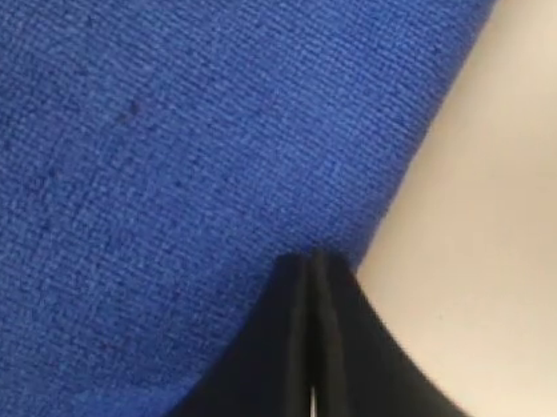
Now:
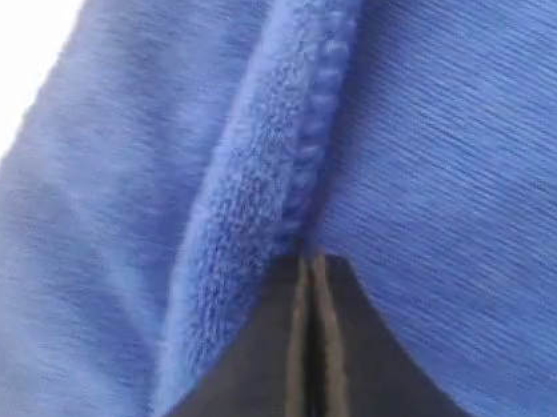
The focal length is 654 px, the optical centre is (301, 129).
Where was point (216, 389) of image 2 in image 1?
on the gripper
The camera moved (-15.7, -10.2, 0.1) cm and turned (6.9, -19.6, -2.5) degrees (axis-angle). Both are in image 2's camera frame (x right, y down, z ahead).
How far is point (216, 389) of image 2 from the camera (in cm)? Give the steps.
Same point in image 1: it moves with the camera, so can't triangulate
Estimated depth ~ 7.5 cm
